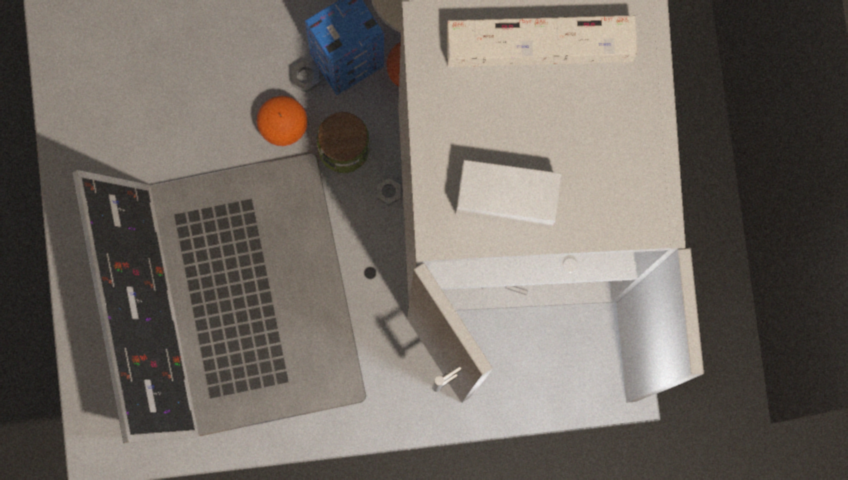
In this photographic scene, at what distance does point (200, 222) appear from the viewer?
276.4cm

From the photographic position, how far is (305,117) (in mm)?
2753

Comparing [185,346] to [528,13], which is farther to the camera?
[185,346]

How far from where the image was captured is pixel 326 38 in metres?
2.612

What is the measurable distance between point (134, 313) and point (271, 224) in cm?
25.4

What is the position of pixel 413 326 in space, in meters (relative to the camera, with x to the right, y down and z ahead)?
(-0.014, 0.119, 2.727)

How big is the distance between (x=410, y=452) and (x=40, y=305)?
0.683m

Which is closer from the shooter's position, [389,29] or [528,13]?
[528,13]

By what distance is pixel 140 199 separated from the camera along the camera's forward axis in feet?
8.942

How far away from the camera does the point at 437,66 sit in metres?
2.212

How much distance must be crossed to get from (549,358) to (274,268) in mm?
404

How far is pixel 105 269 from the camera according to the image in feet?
8.428

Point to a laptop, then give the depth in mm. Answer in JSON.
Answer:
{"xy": [219, 298], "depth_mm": 2749}

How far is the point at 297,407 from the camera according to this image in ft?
8.962

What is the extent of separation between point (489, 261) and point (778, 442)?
110.2 cm

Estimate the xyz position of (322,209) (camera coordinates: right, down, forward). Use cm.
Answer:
(-14.2, -4.3, 277.0)

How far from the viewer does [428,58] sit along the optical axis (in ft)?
7.259
